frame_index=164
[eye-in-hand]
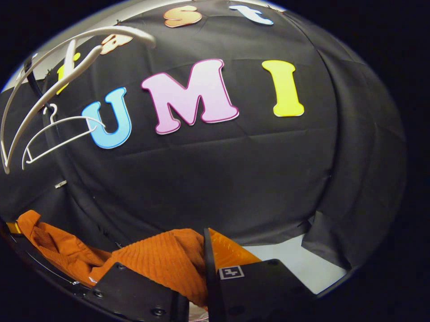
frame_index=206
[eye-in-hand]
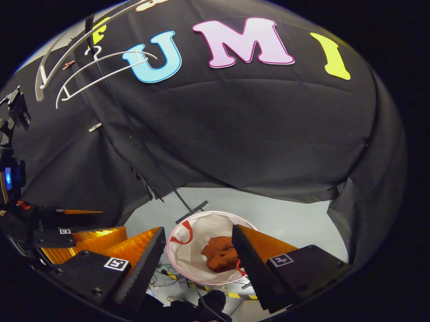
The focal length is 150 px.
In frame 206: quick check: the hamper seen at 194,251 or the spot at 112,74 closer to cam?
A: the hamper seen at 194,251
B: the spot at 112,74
B: the spot at 112,74

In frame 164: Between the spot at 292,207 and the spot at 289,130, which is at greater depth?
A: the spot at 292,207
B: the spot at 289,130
A: the spot at 292,207

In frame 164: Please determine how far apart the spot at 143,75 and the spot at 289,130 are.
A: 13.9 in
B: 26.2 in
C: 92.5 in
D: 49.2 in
B: 26.2 in

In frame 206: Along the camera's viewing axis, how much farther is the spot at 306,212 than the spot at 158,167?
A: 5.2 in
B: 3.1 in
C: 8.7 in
A: 5.2 in

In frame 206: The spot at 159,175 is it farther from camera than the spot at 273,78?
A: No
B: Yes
B: Yes

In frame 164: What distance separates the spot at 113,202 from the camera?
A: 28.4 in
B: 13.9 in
A: 28.4 in

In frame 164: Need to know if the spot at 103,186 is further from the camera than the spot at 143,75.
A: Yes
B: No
A: Yes

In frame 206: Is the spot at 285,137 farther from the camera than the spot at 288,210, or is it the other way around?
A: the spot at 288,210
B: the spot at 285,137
A: the spot at 288,210

